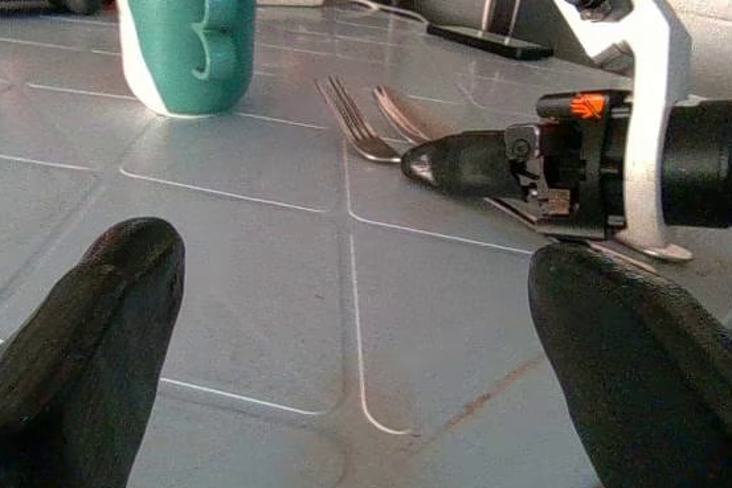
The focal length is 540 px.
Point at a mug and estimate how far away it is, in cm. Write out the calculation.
Location: (185, 24)
Opposite edges: (118, 20), (254, 20)
Size in pixels = 254 - 118 = 136 px
Actual size ~ 7.2 cm
Distance = focal length * actual size / size in pixels = 540 * 7.2 / 136 = 28.6 cm
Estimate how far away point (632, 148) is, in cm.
18.9
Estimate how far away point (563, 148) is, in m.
0.207
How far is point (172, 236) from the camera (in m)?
0.094
